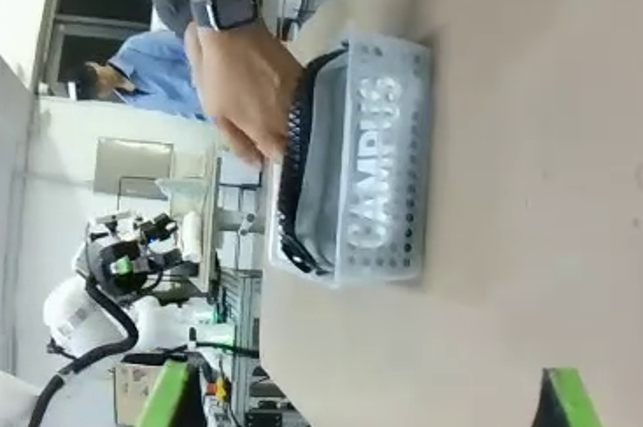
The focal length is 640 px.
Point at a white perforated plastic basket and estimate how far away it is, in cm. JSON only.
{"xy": [382, 210], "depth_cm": 49.8}
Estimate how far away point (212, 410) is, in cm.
241.1
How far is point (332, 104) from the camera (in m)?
0.528
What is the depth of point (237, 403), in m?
2.233
